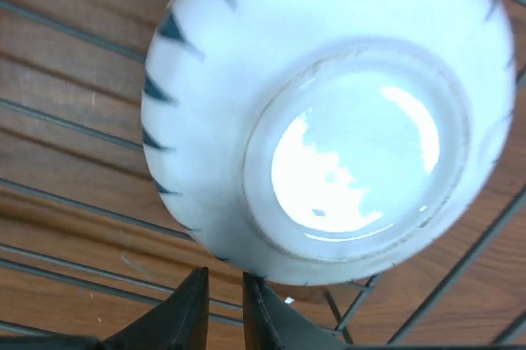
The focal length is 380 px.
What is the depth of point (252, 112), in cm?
7.7
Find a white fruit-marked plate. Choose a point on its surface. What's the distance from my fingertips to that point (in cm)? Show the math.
Where the fingertips would meet: pixel (224, 275), depth ≈ 14.9 cm
White fruit-marked plate: pixel (325, 130), depth ≈ 7.7 cm
Ahead = object depth − fingertip depth = 7.7 − 14.9 = -7.2 cm
Right of the fingertips ≈ 2.2 cm
Down from the fingertips ≈ -3.8 cm
Distance = √(ahead² + right² + down²) = √((-7.2)² + 2.2² + (-3.8)²) = 8.4 cm
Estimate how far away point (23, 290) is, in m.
0.199
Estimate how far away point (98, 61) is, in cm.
14.2
